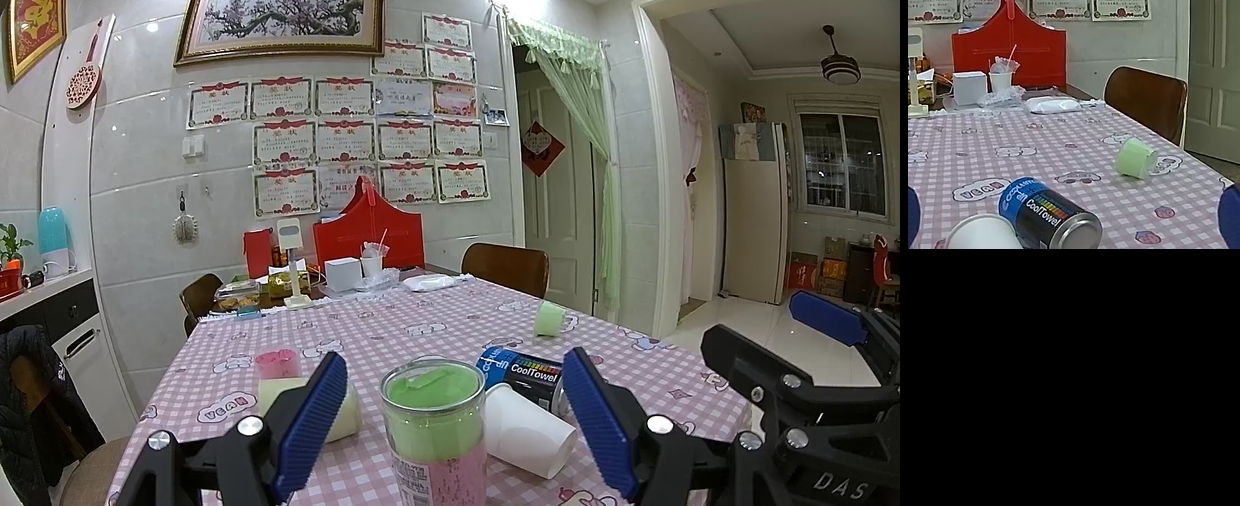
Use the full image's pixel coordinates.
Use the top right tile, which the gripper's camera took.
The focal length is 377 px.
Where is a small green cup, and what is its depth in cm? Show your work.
Pixel: (1135, 157)
Edge pixels: (1127, 176), (1144, 142)
Size in pixels = √((1144 - 1127)² + (176 - 142)²) = 38 px
Real size ≈ 5.8 cm
Depth = focal length · real size / size in pixels = 377 · 5.8 / 38 = 57.5 cm
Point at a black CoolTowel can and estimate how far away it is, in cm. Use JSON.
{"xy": [1052, 220], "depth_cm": 34.0}
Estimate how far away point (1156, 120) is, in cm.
101.7
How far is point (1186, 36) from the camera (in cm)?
174.6
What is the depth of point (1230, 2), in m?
2.297
